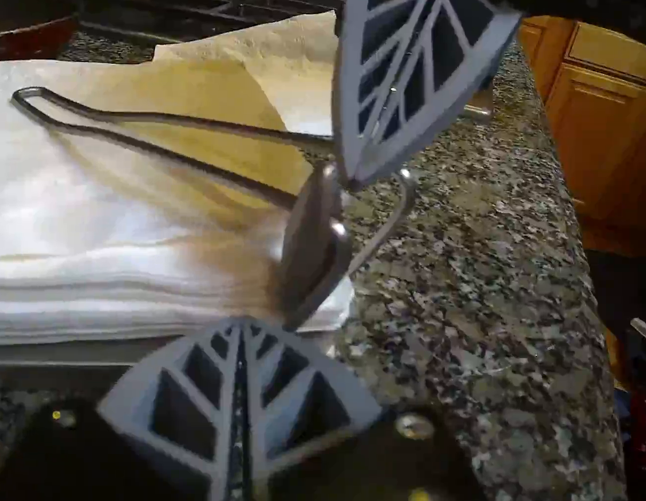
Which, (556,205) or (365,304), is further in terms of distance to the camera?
(556,205)

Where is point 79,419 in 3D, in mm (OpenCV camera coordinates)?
(-39, 28, 74)

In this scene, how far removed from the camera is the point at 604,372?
0.608 ft

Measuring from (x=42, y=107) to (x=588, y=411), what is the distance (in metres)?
0.24

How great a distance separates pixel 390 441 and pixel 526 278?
16.6 cm

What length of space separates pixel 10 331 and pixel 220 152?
0.09 metres

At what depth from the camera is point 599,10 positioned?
14.0 cm

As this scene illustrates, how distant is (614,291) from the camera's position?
5.834 feet

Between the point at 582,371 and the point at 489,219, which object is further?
the point at 489,219

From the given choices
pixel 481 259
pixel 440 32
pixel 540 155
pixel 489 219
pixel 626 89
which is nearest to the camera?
pixel 440 32

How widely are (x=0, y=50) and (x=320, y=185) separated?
299mm

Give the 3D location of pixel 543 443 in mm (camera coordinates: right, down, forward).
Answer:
(69, 60, 155)

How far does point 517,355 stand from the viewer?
0.18 meters

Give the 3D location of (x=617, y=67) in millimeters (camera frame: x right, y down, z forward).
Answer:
(1072, -633, 1679)

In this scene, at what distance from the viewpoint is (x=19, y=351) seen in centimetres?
12.4

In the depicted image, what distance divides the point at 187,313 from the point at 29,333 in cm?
4.3

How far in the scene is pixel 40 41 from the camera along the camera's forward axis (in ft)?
0.99

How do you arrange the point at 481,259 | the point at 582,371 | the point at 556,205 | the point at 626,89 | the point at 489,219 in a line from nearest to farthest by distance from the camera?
the point at 582,371
the point at 481,259
the point at 489,219
the point at 556,205
the point at 626,89

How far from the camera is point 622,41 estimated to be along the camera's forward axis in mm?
1636

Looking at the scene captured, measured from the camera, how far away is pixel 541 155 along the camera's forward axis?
0.35 meters

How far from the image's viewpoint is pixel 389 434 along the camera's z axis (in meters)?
0.08

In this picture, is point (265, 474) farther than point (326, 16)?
No
